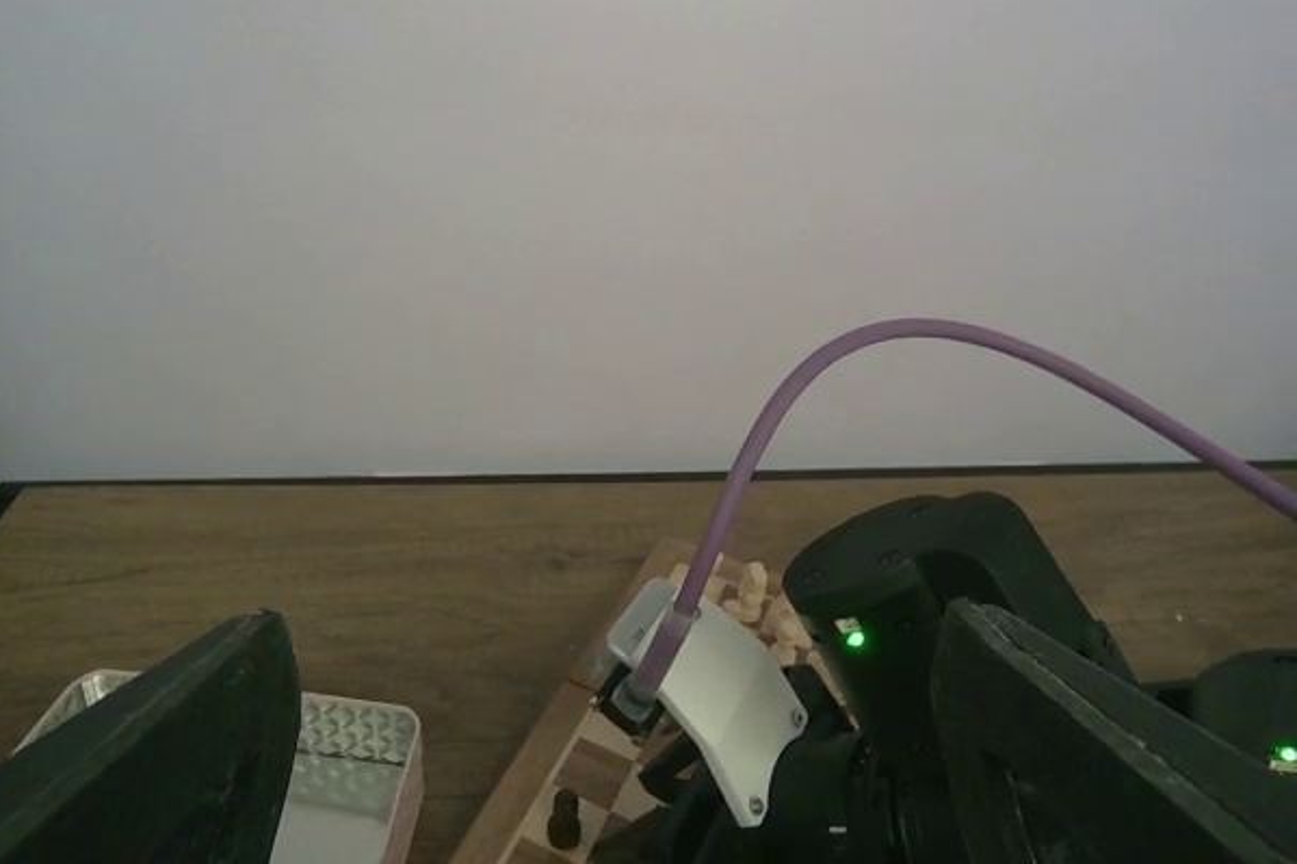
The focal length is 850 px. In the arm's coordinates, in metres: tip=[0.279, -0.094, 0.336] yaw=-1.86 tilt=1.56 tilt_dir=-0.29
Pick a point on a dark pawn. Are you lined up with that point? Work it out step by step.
Dark pawn: at (564, 826)
Spot straight below the gripper: below the picture
Offset right in the picture: about 0.003 m
Offset up in the picture: about 0.175 m
Picture right, in the arm's axes = (cos(yaw), sin(yaw)) = (cos(-1.86), sin(-1.86)) = (-0.285, -0.958)
Picture up, in the arm's axes = (-sin(yaw), cos(yaw)) = (0.958, -0.285)
Move = offset right * picture right + offset up * picture up = 0.003 * (-0.285, -0.958) + 0.175 * (0.958, -0.285) = (0.167, -0.053) m
Target = tip + move = (0.279, -0.094) + (0.167, -0.053) = (0.446, -0.147) m
Length of the move = sqrt(0.167^2 + (-0.053)^2) = 0.175 m
Lined up (within 0.02 m)? 0.175 >= 0.02, so no
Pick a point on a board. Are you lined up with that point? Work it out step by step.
Board: at (577, 750)
Spot straight below the gripper: below the picture
Offset right in the picture: about 0.008 m
Offset up in the picture: about 0.225 m
Picture right, in the arm's axes = (cos(yaw), sin(yaw)) = (cos(-1.86), sin(-1.86)) = (-0.285, -0.958)
Picture up, in the arm's axes = (-sin(yaw), cos(yaw)) = (0.958, -0.285)
Move = offset right * picture right + offset up * picture up = 0.008 * (-0.285, -0.958) + 0.225 * (0.958, -0.285) = (0.213, -0.072) m
Target = tip + move = (0.279, -0.094) + (0.213, -0.072) = (0.492, -0.166) m
Length of the move = sqrt(0.213^2 + (-0.072)^2) = 0.225 m
Lined up (within 0.02 m)? 0.225 >= 0.02, so no
